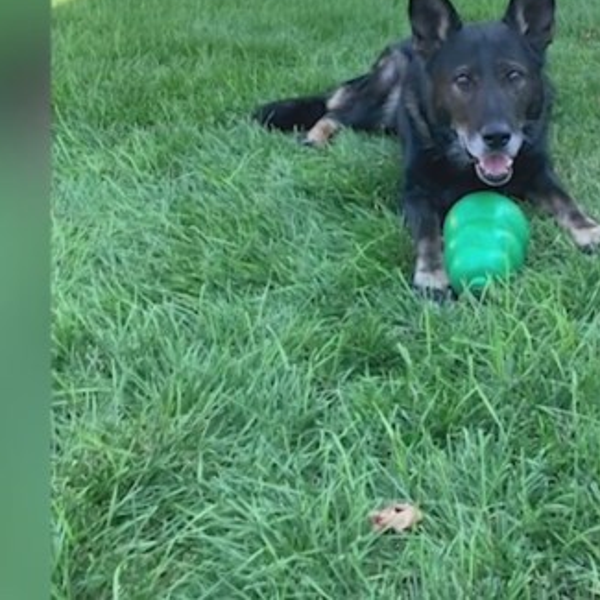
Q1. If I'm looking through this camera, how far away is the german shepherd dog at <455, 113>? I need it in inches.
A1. Approx. 78.4 in

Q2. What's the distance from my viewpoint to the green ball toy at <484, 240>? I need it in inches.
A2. Approx. 67.8 in

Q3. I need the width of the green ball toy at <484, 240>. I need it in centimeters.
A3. Approx. 14.9 cm

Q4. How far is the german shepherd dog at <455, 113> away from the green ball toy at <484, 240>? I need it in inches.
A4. Approx. 13.1 in

